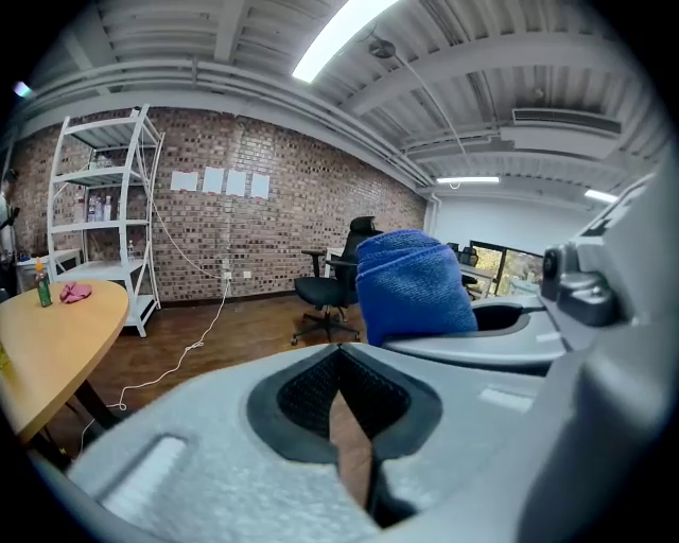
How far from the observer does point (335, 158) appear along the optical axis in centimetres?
226.2

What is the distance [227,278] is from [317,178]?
1858 millimetres

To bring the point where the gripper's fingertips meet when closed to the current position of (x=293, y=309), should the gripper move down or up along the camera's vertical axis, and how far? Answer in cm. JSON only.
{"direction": "down", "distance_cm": 49.8}

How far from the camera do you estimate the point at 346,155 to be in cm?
236.0

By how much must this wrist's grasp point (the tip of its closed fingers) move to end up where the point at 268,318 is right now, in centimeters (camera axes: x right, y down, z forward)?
(-80.8, 53.9, 158.8)

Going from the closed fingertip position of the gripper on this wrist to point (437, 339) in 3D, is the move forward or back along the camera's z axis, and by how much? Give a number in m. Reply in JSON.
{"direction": "back", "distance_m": 0.032}

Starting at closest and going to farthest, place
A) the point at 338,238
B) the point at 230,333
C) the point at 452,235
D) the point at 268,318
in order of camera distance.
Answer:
the point at 230,333 < the point at 268,318 < the point at 338,238 < the point at 452,235

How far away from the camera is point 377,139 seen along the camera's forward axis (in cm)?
205.1

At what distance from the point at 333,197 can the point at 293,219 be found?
758mm

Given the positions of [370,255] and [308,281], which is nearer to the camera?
[370,255]

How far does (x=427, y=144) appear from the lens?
2.19 meters

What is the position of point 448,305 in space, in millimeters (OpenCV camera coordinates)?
(65, 23, 83)

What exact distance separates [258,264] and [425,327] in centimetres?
220.7

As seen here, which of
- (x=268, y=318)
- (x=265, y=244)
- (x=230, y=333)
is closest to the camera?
(x=230, y=333)

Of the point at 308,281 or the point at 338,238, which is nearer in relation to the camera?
the point at 308,281

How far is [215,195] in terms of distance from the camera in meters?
1.48

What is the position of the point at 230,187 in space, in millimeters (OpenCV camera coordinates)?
(-1262, -931, 1548)

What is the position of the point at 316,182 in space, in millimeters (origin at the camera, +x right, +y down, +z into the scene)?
(-330, -1239, 2191)

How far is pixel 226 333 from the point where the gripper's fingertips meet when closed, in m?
1.74

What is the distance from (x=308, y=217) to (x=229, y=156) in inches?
51.25

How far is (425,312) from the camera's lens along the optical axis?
8.8 centimetres

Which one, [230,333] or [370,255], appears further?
[230,333]

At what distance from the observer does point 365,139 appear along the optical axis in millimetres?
2051

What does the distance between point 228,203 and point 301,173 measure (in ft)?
3.43

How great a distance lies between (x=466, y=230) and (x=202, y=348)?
5469 millimetres

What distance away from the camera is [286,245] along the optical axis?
7.135 feet

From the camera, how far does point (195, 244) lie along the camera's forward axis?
1.47 metres
